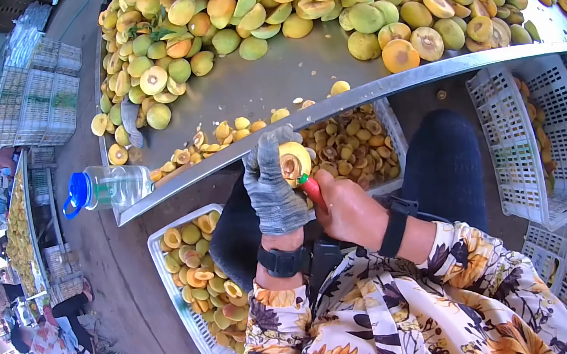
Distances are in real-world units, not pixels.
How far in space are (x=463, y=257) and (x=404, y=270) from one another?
10.3 cm

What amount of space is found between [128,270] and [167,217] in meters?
0.506

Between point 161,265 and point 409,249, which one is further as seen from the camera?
point 161,265

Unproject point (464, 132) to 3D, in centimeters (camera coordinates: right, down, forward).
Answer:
(30.6, -8.8, 32.3)

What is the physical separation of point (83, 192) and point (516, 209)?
1.146 metres

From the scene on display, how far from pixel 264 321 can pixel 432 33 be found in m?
0.524

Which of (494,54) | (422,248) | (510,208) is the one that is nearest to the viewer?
(422,248)

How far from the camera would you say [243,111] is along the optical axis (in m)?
0.450

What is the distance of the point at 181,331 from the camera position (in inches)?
39.31

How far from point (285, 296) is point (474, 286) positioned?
240 millimetres

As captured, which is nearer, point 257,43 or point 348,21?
point 348,21

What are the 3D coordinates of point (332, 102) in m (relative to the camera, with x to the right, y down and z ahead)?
(0.072, -0.113, 0.347)

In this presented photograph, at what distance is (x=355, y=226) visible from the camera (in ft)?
0.848

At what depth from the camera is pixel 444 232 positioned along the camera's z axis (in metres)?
0.229

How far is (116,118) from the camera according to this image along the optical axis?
0.507 meters

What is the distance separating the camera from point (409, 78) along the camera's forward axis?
1.026 ft

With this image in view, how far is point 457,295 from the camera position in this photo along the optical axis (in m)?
0.203

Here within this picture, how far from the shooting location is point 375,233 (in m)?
0.246

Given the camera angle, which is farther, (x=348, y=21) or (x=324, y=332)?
(x=348, y=21)

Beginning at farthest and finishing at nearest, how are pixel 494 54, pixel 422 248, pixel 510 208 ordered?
pixel 510 208 → pixel 494 54 → pixel 422 248

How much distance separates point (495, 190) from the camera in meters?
0.624

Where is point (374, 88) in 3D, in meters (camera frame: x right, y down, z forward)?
(0.134, -0.136, 0.328)

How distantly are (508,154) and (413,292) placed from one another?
68.3 centimetres
